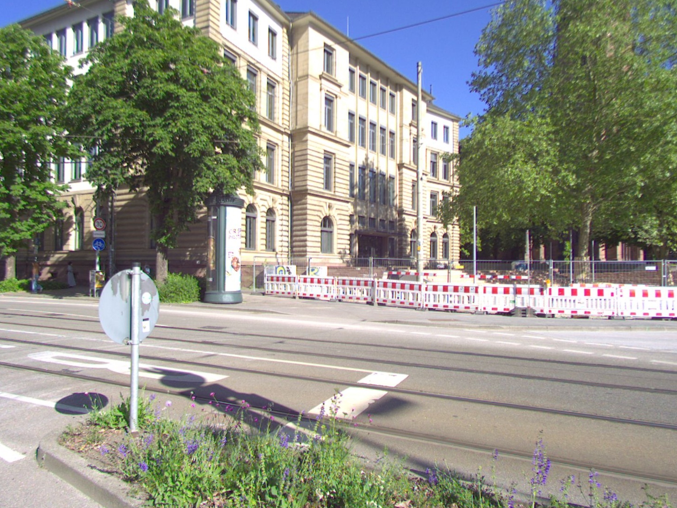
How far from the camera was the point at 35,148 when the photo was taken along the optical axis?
23.7m

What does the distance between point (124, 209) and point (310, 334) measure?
75.1ft

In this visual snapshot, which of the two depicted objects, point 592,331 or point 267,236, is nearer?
point 592,331

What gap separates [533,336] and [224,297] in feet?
39.2

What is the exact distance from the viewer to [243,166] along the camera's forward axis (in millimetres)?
22875

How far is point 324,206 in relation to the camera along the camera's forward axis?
35.5 metres

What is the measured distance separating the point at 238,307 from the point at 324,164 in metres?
20.9

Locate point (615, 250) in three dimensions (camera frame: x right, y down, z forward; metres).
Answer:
(45.43, -0.56, 80.28)

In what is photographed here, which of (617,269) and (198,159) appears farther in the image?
(617,269)

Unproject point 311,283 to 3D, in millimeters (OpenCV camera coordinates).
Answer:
(-1315, 1367, 22032)

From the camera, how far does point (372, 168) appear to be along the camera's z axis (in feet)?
140

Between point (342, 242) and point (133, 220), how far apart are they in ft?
52.1

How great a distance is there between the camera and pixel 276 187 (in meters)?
33.8

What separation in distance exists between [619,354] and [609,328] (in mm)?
4882

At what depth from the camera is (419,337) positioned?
10.8 meters

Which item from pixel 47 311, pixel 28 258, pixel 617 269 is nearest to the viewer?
pixel 47 311

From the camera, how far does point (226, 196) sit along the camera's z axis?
62.9 feet

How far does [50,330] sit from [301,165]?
82.6ft

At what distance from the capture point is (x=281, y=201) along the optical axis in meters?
34.0

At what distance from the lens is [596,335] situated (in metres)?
11.8

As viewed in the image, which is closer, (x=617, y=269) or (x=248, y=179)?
(x=248, y=179)

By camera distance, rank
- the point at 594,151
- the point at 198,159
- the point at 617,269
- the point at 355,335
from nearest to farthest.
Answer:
the point at 355,335, the point at 198,159, the point at 594,151, the point at 617,269

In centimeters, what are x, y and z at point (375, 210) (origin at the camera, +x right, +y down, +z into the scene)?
(332, -386, 4300)
